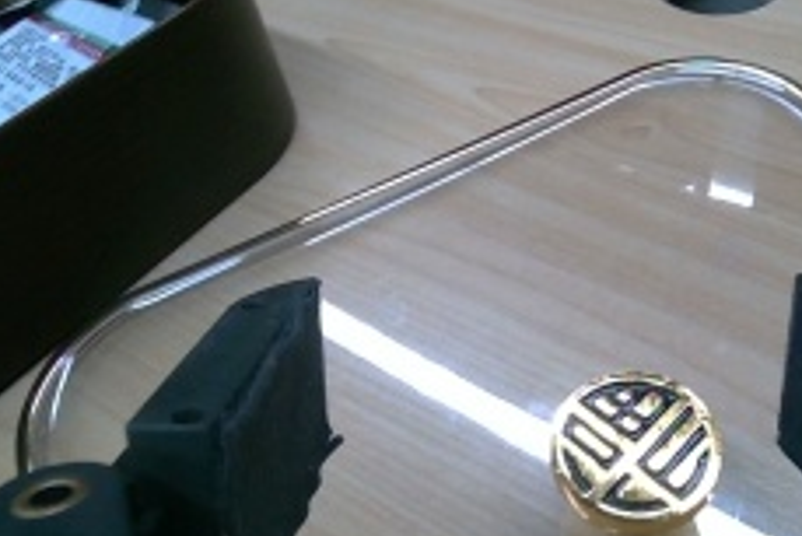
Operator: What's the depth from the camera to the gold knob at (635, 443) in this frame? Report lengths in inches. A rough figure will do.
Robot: Around 6 in
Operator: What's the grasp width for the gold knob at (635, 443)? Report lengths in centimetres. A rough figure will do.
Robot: Around 3 cm
